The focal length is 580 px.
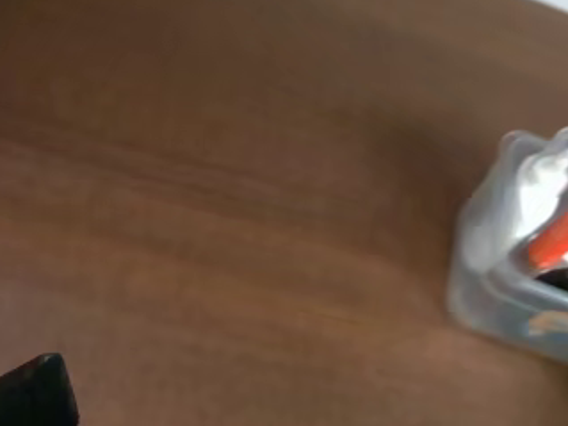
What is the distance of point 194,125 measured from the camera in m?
0.48

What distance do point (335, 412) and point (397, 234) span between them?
0.15m

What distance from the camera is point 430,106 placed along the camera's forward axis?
55.2cm

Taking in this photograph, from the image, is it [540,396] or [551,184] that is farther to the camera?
[540,396]

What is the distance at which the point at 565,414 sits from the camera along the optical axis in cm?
42.3

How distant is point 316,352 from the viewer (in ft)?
1.34

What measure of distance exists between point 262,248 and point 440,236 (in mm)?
152

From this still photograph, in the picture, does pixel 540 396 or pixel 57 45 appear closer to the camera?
pixel 540 396

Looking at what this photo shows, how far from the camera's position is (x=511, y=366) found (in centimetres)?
43.4

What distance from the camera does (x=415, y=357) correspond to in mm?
421

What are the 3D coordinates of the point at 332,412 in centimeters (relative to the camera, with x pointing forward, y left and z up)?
(39.1, -3.3, -13.2)

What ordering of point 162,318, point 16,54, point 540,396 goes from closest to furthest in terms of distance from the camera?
point 162,318 → point 540,396 → point 16,54

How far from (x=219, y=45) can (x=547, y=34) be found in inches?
15.99

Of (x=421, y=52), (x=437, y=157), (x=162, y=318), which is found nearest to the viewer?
(x=162, y=318)

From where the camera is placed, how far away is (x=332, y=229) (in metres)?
0.46

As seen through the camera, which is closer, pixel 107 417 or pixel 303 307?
pixel 107 417

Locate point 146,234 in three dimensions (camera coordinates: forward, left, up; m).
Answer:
(0.427, 0.095, -0.014)

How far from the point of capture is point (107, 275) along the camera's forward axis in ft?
1.33

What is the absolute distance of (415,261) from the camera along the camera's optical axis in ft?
1.51

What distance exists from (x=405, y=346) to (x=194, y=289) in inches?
6.16

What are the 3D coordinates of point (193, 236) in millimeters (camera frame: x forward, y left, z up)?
(432, 64, -16)

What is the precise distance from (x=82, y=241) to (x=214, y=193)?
0.10 m

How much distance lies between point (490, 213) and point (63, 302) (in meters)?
0.30
